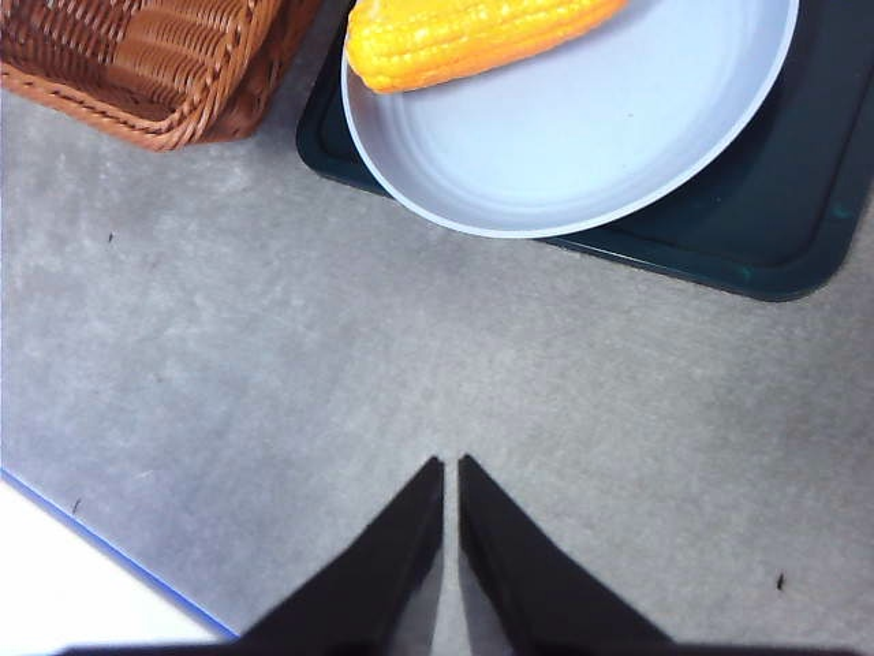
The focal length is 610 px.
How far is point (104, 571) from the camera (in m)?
0.326
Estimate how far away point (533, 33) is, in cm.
26.5
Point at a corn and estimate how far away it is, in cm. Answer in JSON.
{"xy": [404, 44], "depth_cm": 27.2}
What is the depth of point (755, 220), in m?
0.246
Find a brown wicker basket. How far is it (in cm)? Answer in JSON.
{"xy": [165, 74], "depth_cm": 37.4}
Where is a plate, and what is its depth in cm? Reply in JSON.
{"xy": [551, 144], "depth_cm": 28.2}
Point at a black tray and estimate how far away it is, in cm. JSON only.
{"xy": [759, 226], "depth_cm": 24.5}
